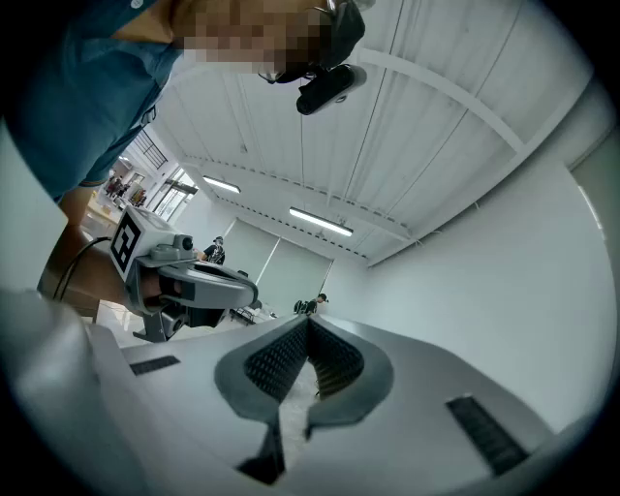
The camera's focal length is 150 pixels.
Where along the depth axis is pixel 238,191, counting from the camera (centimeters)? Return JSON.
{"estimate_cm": 283.8}

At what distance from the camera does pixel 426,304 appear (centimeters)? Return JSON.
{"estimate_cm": 151.8}

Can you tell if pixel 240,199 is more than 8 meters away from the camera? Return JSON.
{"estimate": false}

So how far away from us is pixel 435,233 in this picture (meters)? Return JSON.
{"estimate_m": 1.831}

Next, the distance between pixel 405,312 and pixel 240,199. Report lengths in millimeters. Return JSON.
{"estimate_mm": 4781}

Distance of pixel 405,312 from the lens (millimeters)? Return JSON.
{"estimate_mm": 1877}

